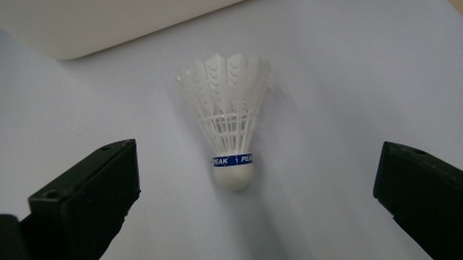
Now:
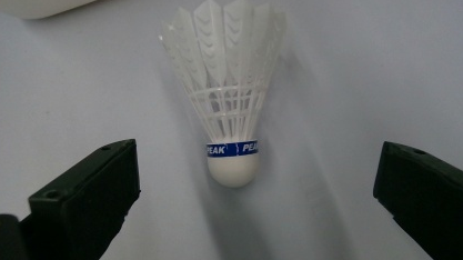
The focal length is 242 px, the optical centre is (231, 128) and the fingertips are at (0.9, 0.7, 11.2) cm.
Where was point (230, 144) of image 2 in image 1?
[231, 156]
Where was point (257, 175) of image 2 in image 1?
[252, 180]
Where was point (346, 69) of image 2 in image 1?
[322, 96]
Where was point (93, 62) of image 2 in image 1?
[117, 93]
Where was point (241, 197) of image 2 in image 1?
[240, 198]
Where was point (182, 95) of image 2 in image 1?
[190, 119]
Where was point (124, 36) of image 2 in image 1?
[143, 72]
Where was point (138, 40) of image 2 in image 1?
[154, 76]
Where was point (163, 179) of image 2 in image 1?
[176, 186]
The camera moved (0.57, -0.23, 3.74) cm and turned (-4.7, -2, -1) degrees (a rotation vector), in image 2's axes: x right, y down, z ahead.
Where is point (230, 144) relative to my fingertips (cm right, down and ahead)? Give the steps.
Same point in image 1: (231, 156)
Lens distortion: small
Without the rotation = (231, 156) rotated by (4.7, 2, 1) degrees = (239, 136)
Disparity in x = 239 − 230 = 9 px, too small to triangulate
Depth ≈ 11.2 cm
Right of the camera = (x − centre x) × depth / focal length = (230 − 231) × 11.2 / 242 = 0.0 cm
Down from the camera = (y − centre y) × depth / focal length = (144 − 128) × 11.2 / 242 = 0.7 cm
Offset = (right, down, depth) − fingertips = (0.0, 0.7, 11.2) − (0.9, 0.7, 11.2) = (-0.9, 0.0, 0.0) cm
Between the fingers? yes
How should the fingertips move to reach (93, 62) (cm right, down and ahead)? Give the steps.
Same point in image 1: (117, 93)
Lens distortion: small
Without the rotation = (117, 93) rotated by (4.7, 2, 1) degrees = (126, 71)
Disparity in x = 126 − 93 = 33 px
Pixels from centre = 126 − 231 = -105 px
Depth = (focal length × move right − pixels from centre × move ahead) / disparity = (242 × 0.57 − (-105) × 3.74) / 33 = (137.94 − (-392.7)) / 33 = 530.64 / 33 = 16.1 cm
Right of the camera = (x − centre x) × depth / focal length = (93 − 231) × 16.1 / 242 = -9.2 cm
Down from the camera = (y − centre y) × depth / focal length = (62 − 128) × 16.1 / 242 = -4.4 cm
Offset = (right, down, depth) − fingertips = (-9.2, -4.4, 16.1) − (0.9, 0.7, 11.2) = (-10.1, -5.1, 4.9) cm
Between the fingers? no
